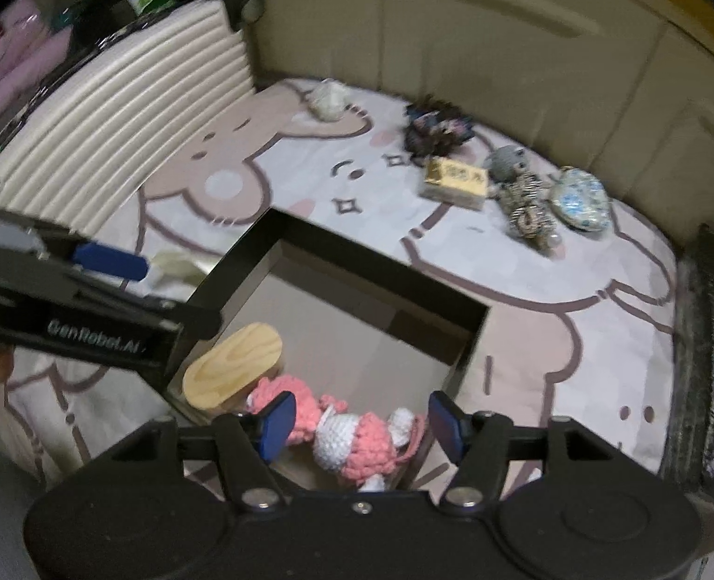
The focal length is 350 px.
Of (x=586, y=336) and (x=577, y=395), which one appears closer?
(x=577, y=395)

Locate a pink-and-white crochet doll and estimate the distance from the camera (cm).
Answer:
(357, 437), 20.2 cm

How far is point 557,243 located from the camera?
325mm

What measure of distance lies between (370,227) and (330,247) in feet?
0.269

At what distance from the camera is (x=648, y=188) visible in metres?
0.344

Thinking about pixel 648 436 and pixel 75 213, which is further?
pixel 75 213

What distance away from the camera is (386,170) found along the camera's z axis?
0.396 m

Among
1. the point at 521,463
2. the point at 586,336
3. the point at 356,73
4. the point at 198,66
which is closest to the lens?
the point at 521,463

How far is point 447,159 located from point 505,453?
0.367 m

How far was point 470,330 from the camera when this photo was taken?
26.2cm

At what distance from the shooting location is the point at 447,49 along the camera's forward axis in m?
0.376

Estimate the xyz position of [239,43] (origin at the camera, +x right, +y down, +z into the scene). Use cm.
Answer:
(-19.1, -40.2, 43.4)

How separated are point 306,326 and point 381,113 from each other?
0.338 metres

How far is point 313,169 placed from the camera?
1.303 feet

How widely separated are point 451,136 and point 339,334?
11.03 inches

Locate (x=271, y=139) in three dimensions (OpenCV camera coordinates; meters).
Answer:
(-0.117, -0.206, 0.435)

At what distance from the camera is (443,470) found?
23.5cm

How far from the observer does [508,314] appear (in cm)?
30.5
